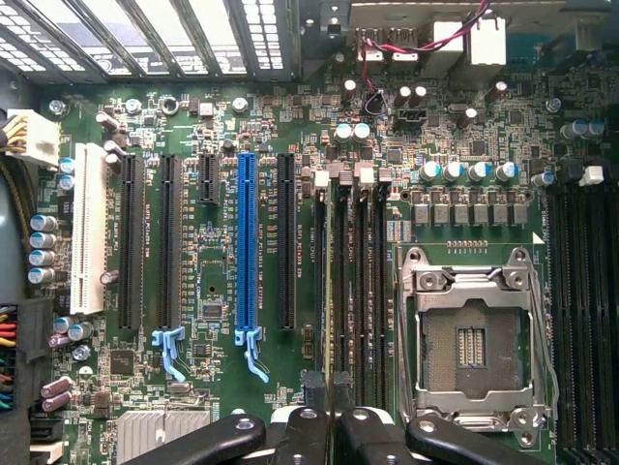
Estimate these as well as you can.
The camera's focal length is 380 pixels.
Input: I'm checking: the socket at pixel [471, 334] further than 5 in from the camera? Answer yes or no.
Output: Yes.
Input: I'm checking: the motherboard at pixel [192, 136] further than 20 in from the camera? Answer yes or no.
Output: No.
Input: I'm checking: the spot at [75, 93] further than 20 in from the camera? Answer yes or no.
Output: No.
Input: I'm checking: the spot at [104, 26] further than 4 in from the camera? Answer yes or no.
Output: Yes.
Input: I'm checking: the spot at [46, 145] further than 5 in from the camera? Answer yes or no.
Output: Yes.
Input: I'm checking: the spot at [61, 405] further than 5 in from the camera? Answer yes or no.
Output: Yes.
